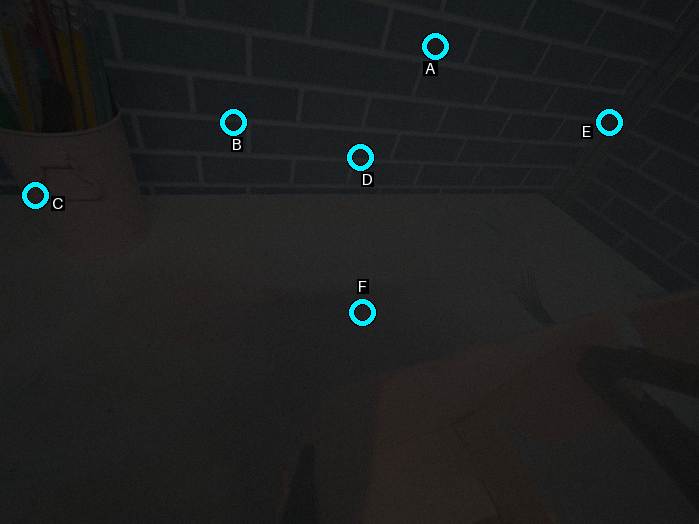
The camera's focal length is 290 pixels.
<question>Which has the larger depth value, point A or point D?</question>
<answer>point D</answer>
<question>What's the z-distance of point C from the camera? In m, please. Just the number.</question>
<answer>0.228</answer>
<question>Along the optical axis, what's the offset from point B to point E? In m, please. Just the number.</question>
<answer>0.257</answer>
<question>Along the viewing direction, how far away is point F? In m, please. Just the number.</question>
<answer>0.318</answer>
